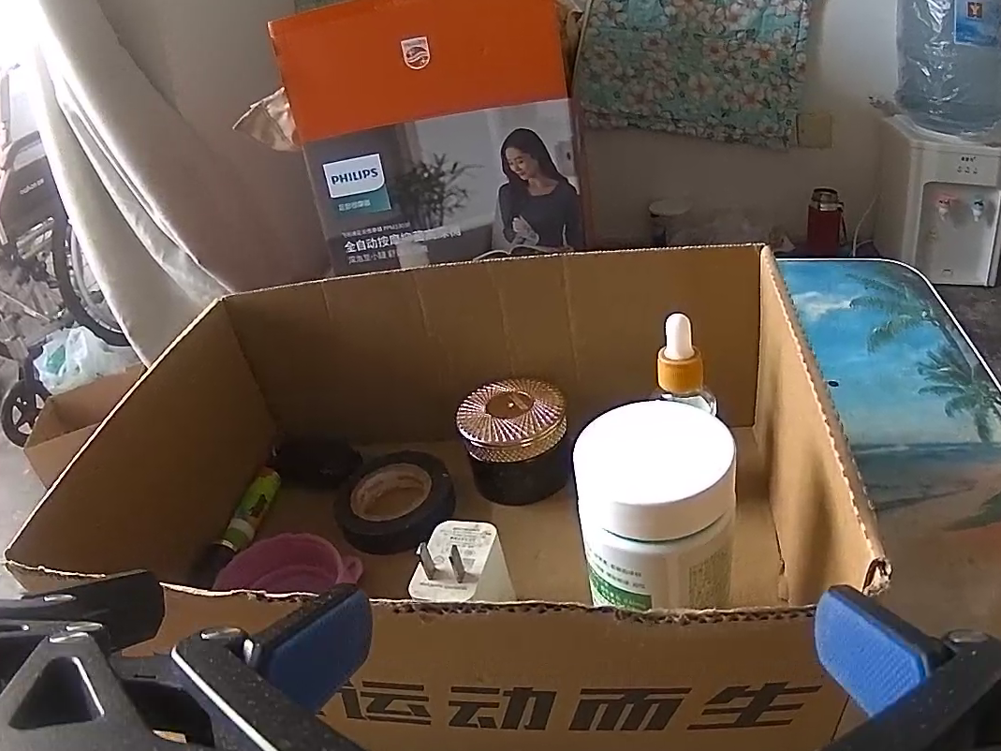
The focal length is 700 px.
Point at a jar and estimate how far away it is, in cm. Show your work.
Pixel: (656, 466)
Opposite edges: (578, 505), (734, 505)
Span in pixels = 734 - 578 = 156 px
True span ≈ 5.0 cm
Distance from the camera = focal length · true span / span in pixels = 700 · 5.0 / 156 = 22.4 cm
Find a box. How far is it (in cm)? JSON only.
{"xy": [547, 682], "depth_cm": 20.0}
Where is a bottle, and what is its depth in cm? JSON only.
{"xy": [683, 373], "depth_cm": 31.9}
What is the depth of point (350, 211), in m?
1.096
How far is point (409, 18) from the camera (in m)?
0.894
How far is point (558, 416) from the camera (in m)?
0.362
